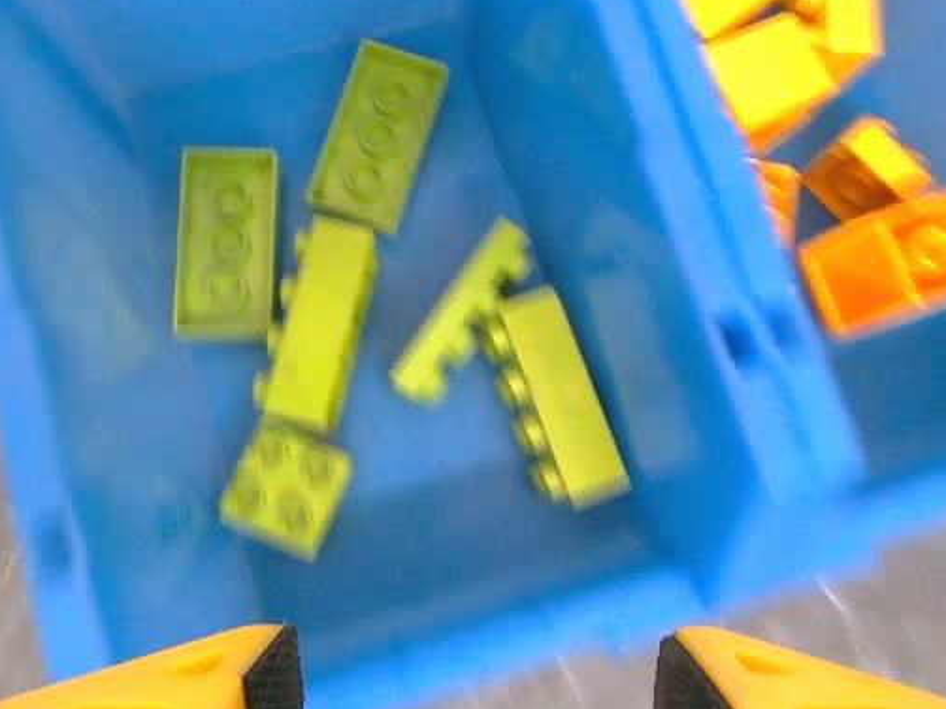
Prompt: Counting sideways only, which of the green lego @ x=368, y=166 or the orange plastic brick @ x=913, y=257 sits farther from the left side of the frame?
Response: the orange plastic brick

Prompt: To push the orange plastic brick @ x=913, y=257 closer to the green lego @ x=368, y=166, which way in the camera image should the gripper shove it, left or right?
Response: left

